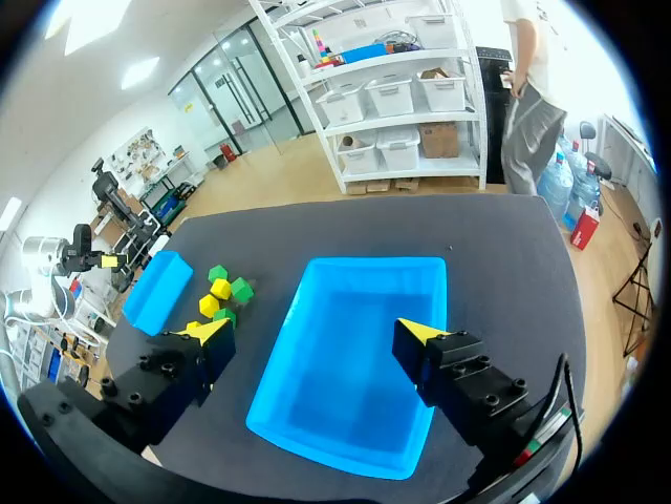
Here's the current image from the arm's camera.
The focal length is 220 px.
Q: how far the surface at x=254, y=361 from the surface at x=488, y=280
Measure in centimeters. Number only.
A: 36.3
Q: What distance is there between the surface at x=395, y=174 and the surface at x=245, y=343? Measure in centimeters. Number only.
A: 145.3
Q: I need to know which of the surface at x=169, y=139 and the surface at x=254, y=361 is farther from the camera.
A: surface at x=169, y=139
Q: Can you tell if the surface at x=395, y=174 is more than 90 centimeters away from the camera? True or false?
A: true
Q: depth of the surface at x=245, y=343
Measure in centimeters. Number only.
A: 32.6
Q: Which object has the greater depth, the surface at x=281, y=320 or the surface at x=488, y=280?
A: surface at x=281, y=320
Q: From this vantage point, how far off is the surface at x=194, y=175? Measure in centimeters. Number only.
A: 405.3
